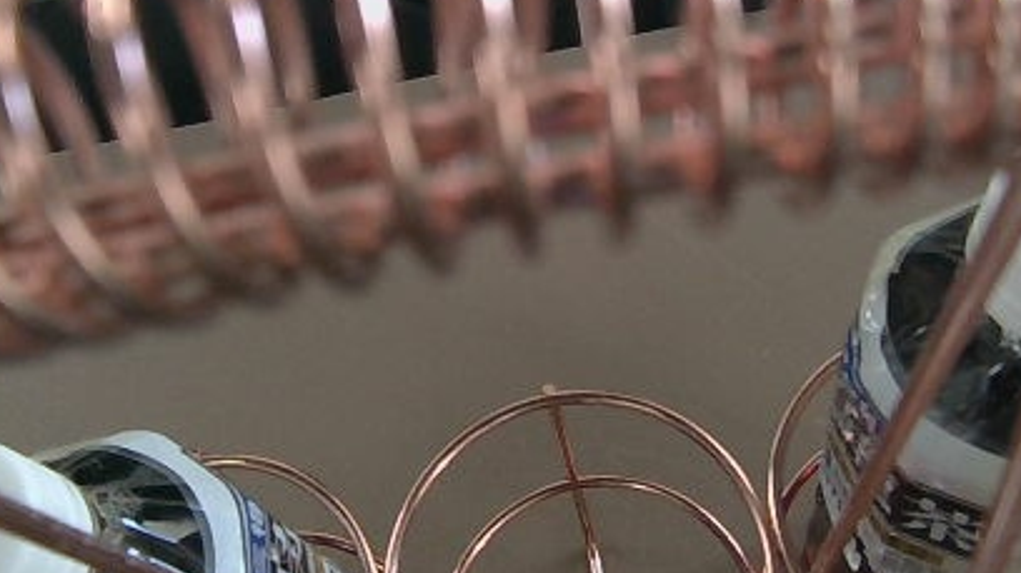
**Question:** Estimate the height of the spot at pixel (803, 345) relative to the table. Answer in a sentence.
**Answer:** The spot at pixel (803, 345) is 0.0 cm above the table.

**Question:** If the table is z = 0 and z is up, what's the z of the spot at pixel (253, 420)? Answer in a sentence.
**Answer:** Measured up from the table, the spot at pixel (253, 420) is at 0.0 cm.

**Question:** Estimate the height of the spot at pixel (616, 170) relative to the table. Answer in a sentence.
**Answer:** Measured up from the table, the spot at pixel (616, 170) is at 31.4 cm.

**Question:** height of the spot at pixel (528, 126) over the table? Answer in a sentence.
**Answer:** Relative to the table, the height of the spot at pixel (528, 126) is 31.5 cm.

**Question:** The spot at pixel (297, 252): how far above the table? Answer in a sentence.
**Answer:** The spot at pixel (297, 252) is 31.2 cm above the table.

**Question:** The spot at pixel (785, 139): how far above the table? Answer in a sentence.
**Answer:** Relative to the table, the height of the spot at pixel (785, 139) is 31.5 cm.

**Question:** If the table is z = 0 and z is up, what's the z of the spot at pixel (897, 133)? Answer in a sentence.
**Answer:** Relative to the table, the height of the spot at pixel (897, 133) is 31.6 cm.

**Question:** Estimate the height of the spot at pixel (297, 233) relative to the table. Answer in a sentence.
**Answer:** The spot at pixel (297, 233) is 31.3 cm above the table.

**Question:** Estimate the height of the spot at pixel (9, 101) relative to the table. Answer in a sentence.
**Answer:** Relative to the table, the height of the spot at pixel (9, 101) is 31.5 cm.

